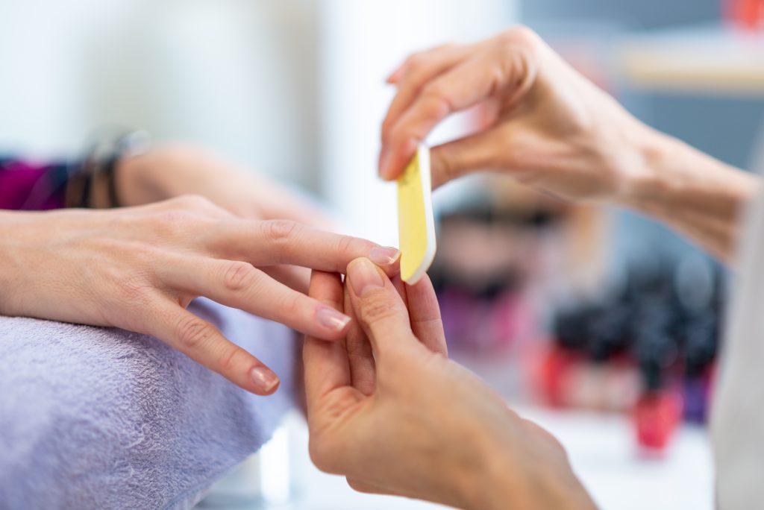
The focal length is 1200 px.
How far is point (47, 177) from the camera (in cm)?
66.6
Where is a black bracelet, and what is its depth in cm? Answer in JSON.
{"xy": [108, 164], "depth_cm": 66.4}
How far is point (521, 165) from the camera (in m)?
0.612
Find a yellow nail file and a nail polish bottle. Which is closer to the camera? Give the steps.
Yellow nail file: pixel (416, 217), depth ≈ 48.8 cm
Nail polish bottle: pixel (657, 394), depth ≈ 75.1 cm
Depths: 48.8 < 75.1
Closer to the camera: yellow nail file
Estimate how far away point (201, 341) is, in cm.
46.4
